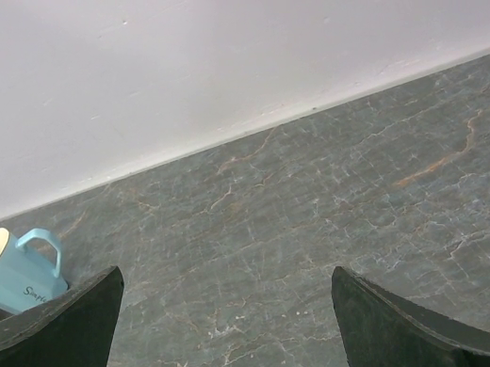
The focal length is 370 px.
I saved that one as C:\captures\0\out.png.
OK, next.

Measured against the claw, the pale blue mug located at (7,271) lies left.
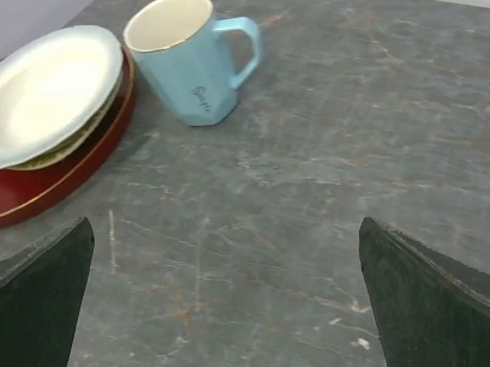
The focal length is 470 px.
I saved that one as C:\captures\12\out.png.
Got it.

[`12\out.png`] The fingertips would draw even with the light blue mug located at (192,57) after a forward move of 24.5 centimeters.
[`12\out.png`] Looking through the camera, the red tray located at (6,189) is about 50.4 centimeters away.
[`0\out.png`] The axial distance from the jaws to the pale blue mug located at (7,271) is 15.3 centimeters.
